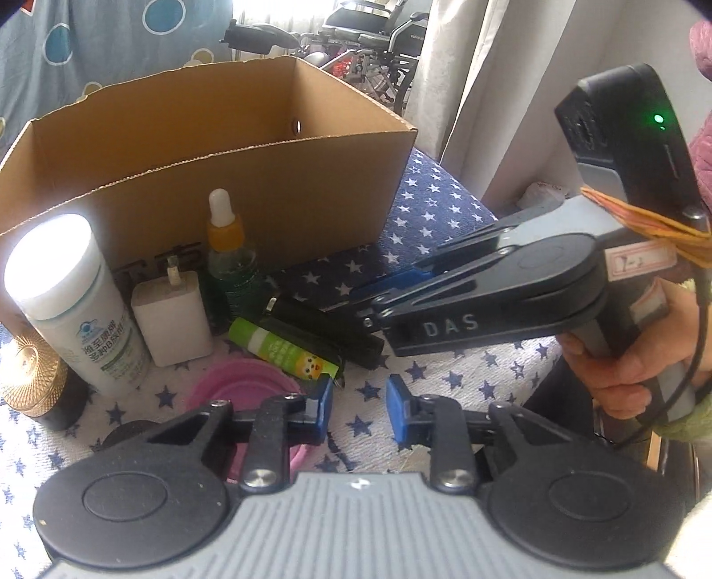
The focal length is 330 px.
Input: depth of point 220,129
Options: 0.185 m | 0.320 m | 0.107 m
Output: 0.320 m
Input: Which is the more distant of point 143,397 and point 515,363?
Options: point 515,363 | point 143,397
Output: point 515,363
Input: Verify: point 204,538 has smaller depth from the camera than point 289,109.
Options: Yes | No
Output: Yes
Input: What's the distance from my viewpoint to point 430,181?
Options: 0.084 m | 0.386 m | 0.180 m
Output: 0.386 m
Input: From this vantage point, how far off is point 227,132?
Options: 1.331 m | 0.327 m | 0.659 m | 2.686 m
Output: 0.327 m
Input: Any idea how far point 515,363 is from point 220,129?
Options: 0.386 m | 0.808 m
Output: 0.386 m
